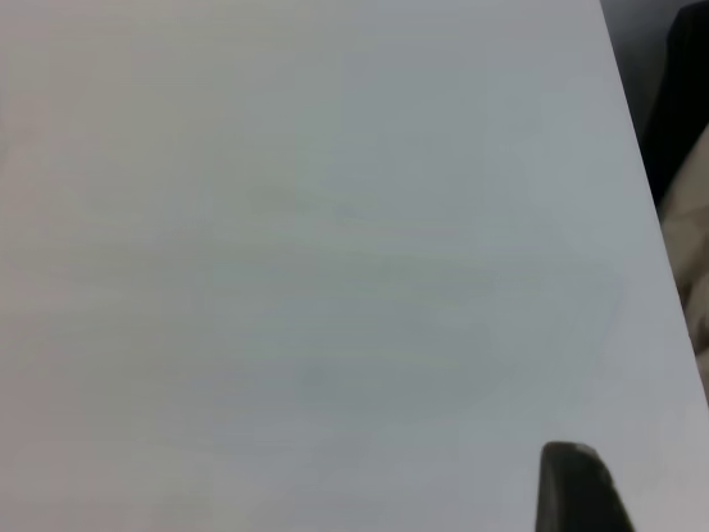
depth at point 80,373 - 45.7 cm
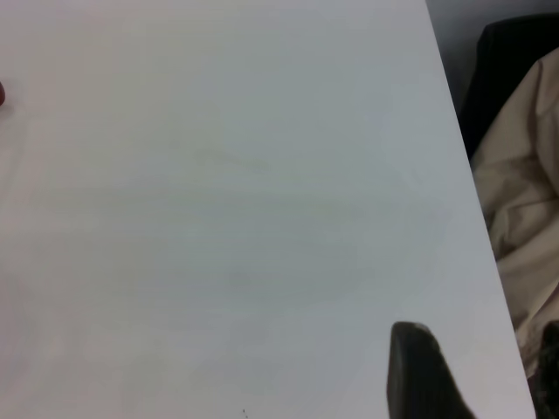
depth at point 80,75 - 56.8 cm
